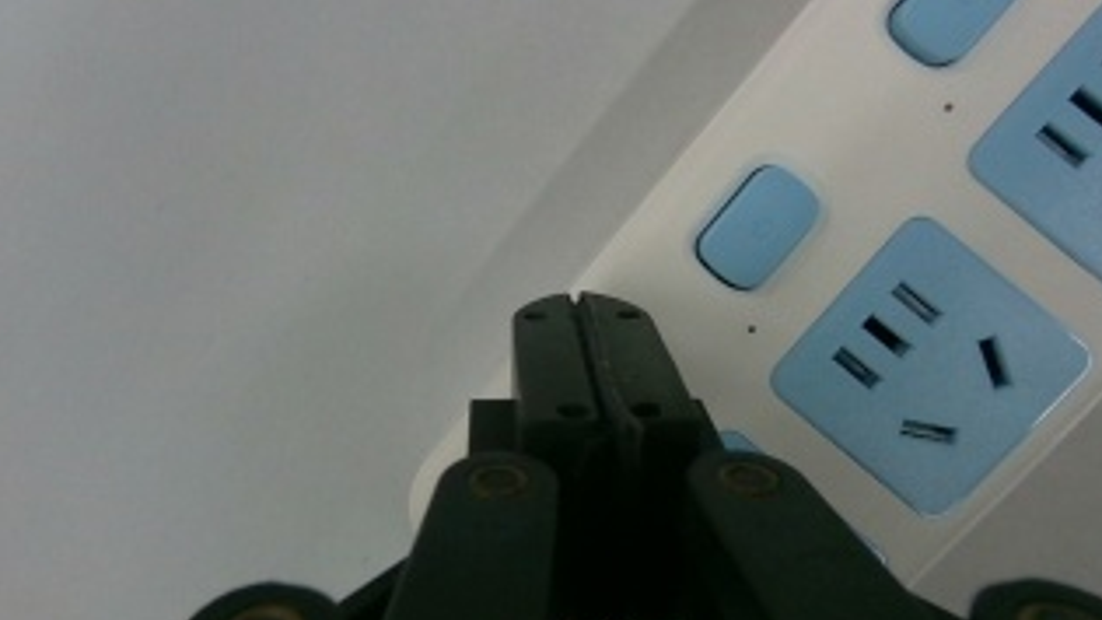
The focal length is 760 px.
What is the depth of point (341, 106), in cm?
15.0
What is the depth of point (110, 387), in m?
0.162
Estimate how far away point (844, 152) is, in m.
0.112
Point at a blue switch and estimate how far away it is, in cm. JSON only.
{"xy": [760, 222], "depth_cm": 11.3}
